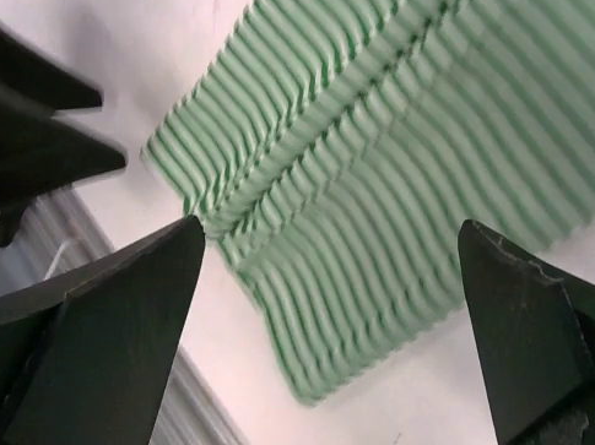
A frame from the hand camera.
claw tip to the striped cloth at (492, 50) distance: 0.12 meters.
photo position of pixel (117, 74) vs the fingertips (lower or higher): Higher.
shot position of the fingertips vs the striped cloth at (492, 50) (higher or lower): Lower.
